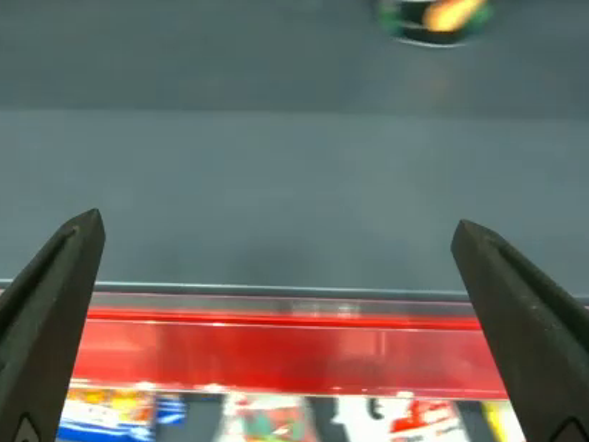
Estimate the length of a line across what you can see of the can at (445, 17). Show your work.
Real size ≈ 6.0 cm
Edge pixels: (379, 17), (489, 17)
Apparent size = 489 − 379 = 110 px
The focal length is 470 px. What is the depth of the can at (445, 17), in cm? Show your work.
Distance from the camera = focal length × real size / apparent size = 470 × 6.0 / 110 = 25.6 cm
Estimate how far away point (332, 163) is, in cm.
20.6
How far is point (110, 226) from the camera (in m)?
0.186
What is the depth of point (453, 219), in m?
0.185
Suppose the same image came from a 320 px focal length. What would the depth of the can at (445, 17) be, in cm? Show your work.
Distance from the camera = focal length × real size / apparent size = 320 × 6.0 / 110 = 17.5 cm
